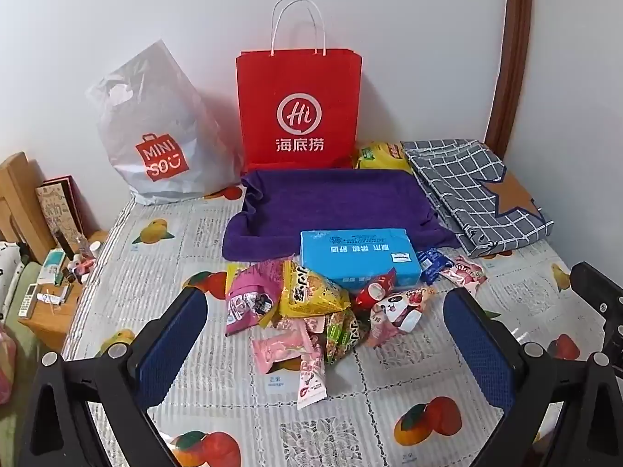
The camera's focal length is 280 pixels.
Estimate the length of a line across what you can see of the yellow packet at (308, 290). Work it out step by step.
Real span: about 7.7 cm
Edges: (283, 288), (348, 294)
Apparent span = sqrt((348 - 283)^2 + (294 - 288)^2) = 65 px
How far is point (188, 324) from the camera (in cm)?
8.8
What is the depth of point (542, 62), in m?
0.499
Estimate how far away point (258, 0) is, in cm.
46.4
